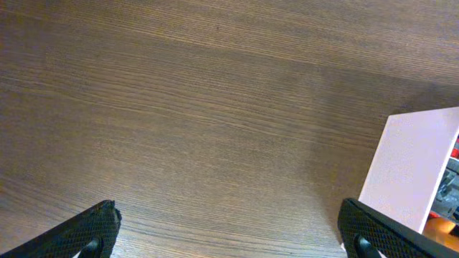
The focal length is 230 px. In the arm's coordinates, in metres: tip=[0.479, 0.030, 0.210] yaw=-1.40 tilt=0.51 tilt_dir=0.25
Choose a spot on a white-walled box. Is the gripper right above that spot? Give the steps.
White-walled box: at (419, 133)
Spot straight below the gripper: (236, 163)
Offset right in the picture ≈ 0.193 m
Offset up in the picture ≈ 0.041 m
Picture right, in the arm's axes = (cos(yaw), sin(yaw)) = (cos(-1.40), sin(-1.40)) = (0.170, -0.985)
Picture up, in the arm's axes = (-sin(yaw), cos(yaw)) = (0.985, 0.170)
Move = offset right × picture right + offset up × picture up = 0.193 × (0.170, -0.985) + 0.041 × (0.985, 0.170) = (0.073, -0.183) m
Target = tip + move = (0.479, 0.030) + (0.073, -0.183) = (0.552, -0.153) m
Distance to move = √(0.073² + (-0.183)²) = 0.197 m
Lined up (within 0.02 m)? 0.197 ≥ 0.02, so no
